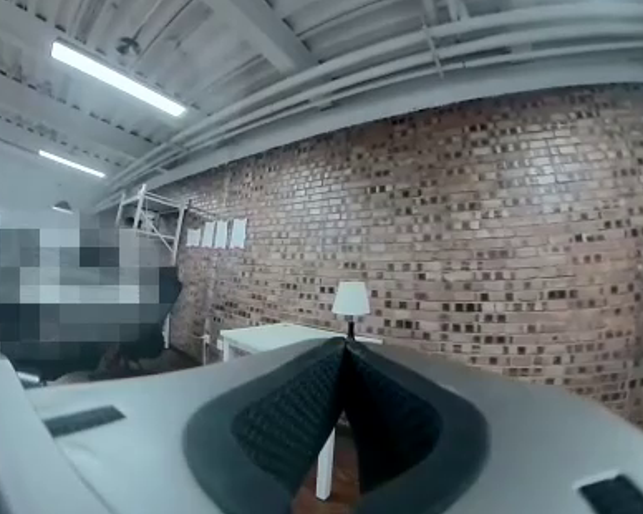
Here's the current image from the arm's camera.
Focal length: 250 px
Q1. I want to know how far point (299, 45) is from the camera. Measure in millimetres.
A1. Close to 1392 mm.

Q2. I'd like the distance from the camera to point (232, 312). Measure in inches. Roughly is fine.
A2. Close to 88 in.

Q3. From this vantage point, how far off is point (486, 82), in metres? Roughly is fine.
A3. 1.16 m from the camera.

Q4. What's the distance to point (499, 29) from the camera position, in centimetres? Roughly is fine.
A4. I'd estimate 94 cm.

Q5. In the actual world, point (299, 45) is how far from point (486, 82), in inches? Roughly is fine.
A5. Around 53 in, point to point.

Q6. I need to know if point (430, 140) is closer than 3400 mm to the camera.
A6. Yes.

